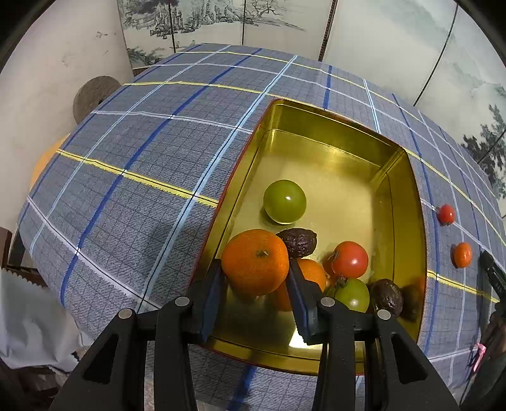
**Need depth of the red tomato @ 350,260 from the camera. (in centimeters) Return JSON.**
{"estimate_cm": 13}

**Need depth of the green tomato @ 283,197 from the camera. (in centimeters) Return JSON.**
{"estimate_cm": 15}

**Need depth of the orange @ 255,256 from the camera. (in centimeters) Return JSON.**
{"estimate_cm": 10}

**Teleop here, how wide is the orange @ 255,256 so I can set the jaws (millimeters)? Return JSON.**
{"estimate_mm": 37}

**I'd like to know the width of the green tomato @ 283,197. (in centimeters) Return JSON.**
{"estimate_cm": 3}

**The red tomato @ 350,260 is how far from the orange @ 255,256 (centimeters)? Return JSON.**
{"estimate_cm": 8}

